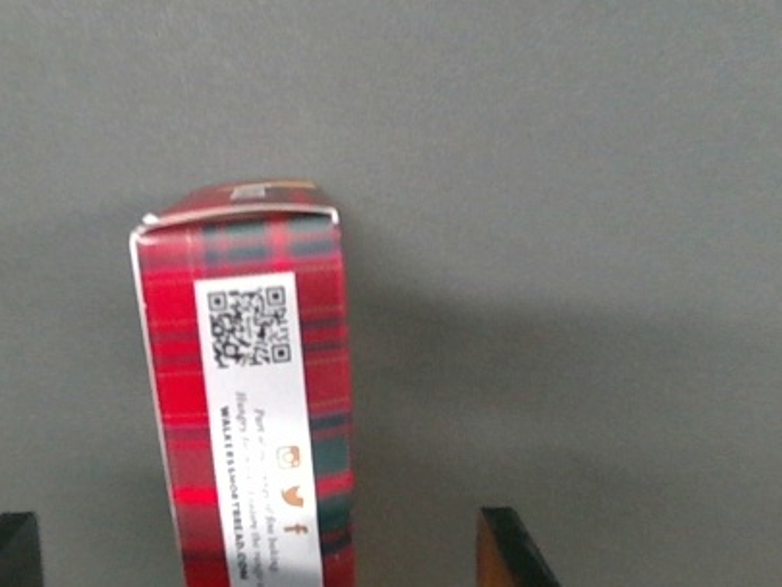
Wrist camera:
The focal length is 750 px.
How far are the fingers' ends from the box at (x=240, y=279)? No need to be exact.

5 cm

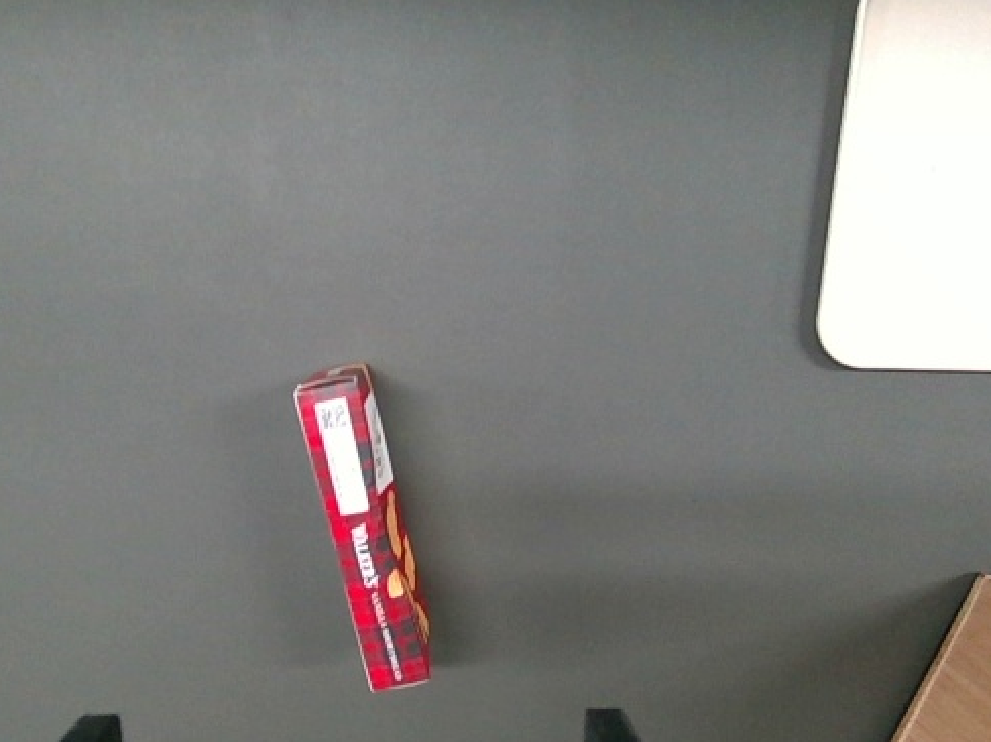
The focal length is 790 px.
How far are the fingers' ends from the box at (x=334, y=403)? No need to be exact.

35 cm

